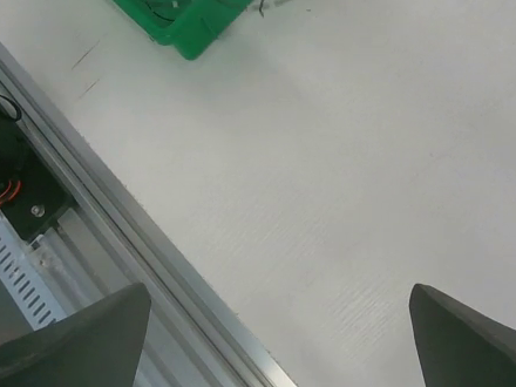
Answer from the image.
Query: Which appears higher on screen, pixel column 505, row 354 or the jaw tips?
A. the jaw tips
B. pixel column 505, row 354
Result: A
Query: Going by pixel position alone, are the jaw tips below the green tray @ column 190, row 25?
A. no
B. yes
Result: B
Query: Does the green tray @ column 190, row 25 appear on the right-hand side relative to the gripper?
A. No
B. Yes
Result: A
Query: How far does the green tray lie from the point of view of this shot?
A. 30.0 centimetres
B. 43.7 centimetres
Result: B
